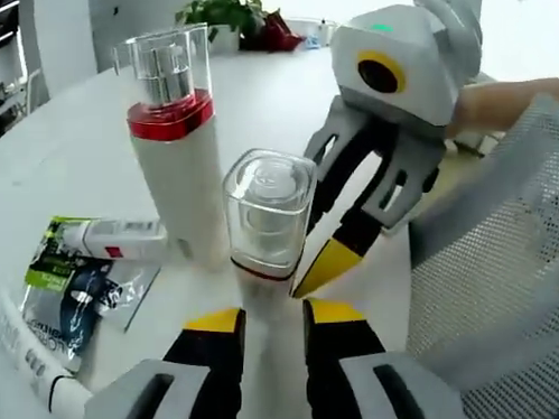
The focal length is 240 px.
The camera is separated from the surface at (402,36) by 7.2 centimetres.
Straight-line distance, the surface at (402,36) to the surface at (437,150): 7.1 centimetres.
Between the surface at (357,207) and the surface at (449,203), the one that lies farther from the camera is the surface at (449,203).
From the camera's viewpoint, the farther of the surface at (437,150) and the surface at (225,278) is the surface at (225,278).
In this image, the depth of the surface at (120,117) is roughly 37.2 centimetres.
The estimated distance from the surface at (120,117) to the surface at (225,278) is 41.2 centimetres.
